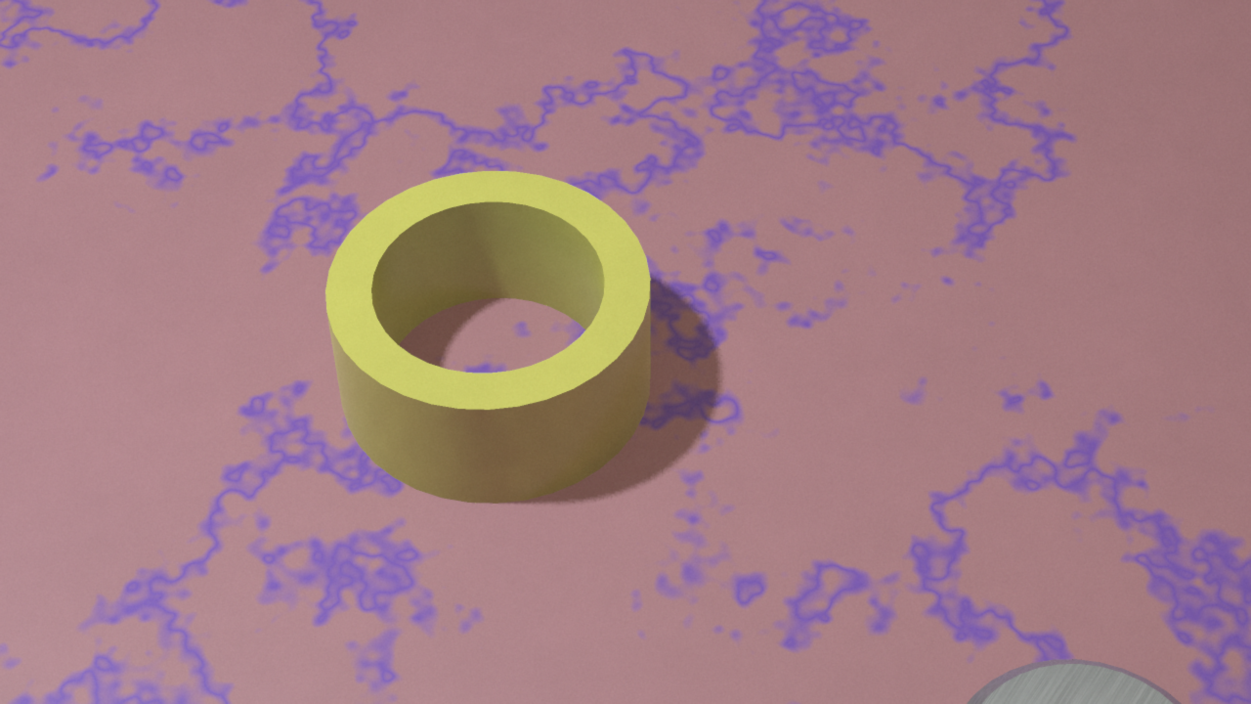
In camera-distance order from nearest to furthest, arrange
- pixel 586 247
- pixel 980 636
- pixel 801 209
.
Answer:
pixel 980 636 → pixel 586 247 → pixel 801 209

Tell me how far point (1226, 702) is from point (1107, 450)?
0.329 feet

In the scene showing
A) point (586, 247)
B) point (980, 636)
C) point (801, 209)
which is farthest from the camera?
point (801, 209)

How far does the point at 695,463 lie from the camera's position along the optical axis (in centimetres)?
74.8

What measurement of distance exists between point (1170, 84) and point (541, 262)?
0.264 meters

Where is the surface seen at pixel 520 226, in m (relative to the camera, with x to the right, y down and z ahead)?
(-0.036, -0.043, 0.769)

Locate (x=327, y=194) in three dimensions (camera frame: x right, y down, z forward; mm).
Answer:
(-110, -58, 833)

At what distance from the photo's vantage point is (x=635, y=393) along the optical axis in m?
0.744

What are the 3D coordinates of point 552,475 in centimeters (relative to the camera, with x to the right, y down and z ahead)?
(-2.4, 4.0, 73.4)

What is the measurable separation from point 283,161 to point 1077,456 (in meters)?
0.311

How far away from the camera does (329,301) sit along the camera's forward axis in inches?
28.84

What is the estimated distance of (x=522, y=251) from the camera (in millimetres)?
778

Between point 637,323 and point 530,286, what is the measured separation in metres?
0.077

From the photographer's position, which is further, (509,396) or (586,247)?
(586,247)

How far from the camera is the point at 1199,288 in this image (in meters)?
0.798

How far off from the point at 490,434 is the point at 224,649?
0.347 feet

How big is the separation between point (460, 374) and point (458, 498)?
0.049 meters

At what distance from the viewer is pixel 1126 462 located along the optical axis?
74.7 cm

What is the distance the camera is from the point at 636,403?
2.456ft

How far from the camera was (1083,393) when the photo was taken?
767mm

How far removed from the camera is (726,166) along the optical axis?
84.0 centimetres

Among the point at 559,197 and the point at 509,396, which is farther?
the point at 559,197
